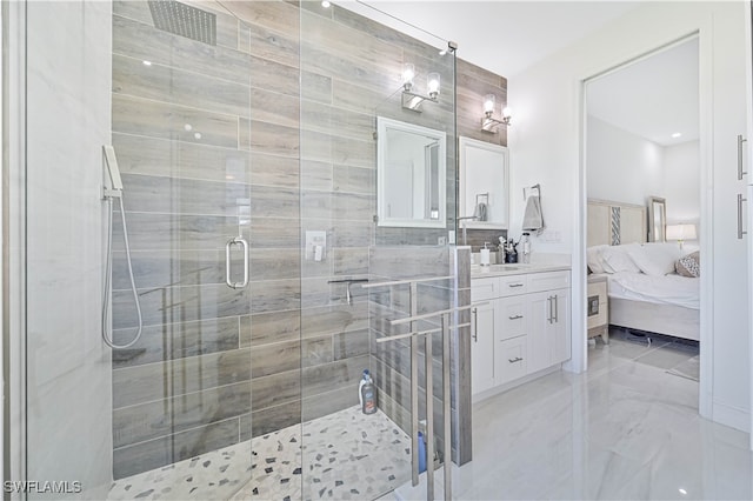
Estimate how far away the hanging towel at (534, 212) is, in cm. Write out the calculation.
Edge pixels: (533, 194), (532, 231)
Actual size: about 34.2 cm
Size in the image = sqrt((533 - 532)^2 + (231 - 194)^2) = 37 px
Focal length: about 300 px
Depth = focal length * actual size / size in the image = 300 * 34.2 / 37 = 277.3 cm
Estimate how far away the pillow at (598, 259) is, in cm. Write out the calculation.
Edge pixels: (597, 245), (597, 273)
Actual size: about 32.5 cm
Size in the image = 273 - 245 = 28 px
Depth = focal length * actual size / size in the image = 300 * 32.5 / 28 = 348.2 cm
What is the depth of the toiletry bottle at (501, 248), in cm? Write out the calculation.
Edge pixels: (503, 236), (500, 263)
Actual size: about 26.0 cm
Size in the image = sqrt((503 - 500)^2 + (263 - 236)^2) = 27 px
Depth = focal length * actual size / size in the image = 300 * 26.0 / 27 = 288.9 cm
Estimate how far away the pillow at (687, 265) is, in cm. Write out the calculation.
Edge pixels: (694, 250), (694, 278)
Actual size: about 28.3 cm
Size in the image = 278 - 250 = 28 px
Depth = focal length * actual size / size in the image = 300 * 28.3 / 28 = 303.2 cm
